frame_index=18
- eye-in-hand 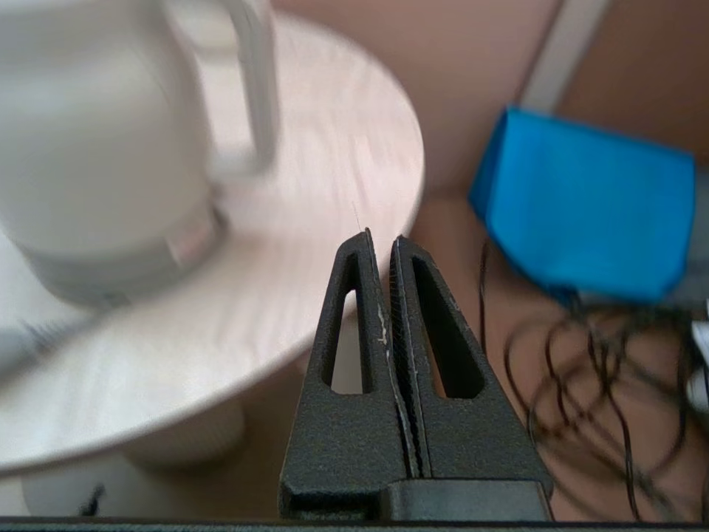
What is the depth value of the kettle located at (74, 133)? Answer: About 215 millimeters
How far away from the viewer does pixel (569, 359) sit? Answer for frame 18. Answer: About 631 millimeters
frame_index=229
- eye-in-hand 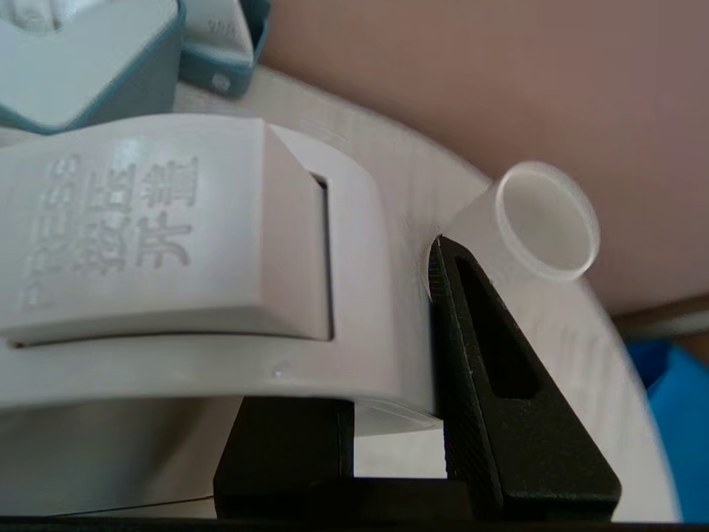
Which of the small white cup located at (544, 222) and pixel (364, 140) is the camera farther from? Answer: Pixel (364, 140)
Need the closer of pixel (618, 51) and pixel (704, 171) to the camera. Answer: Pixel (618, 51)
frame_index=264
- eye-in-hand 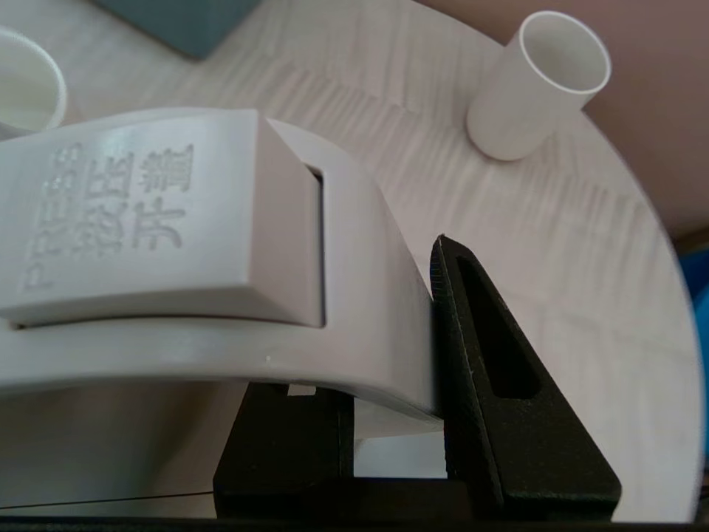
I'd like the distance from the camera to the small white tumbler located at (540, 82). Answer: About 343 millimeters
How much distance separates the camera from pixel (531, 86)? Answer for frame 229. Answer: About 372 millimeters
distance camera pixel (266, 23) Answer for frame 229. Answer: About 344 millimeters
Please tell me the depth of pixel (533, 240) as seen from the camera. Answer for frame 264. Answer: About 406 millimeters
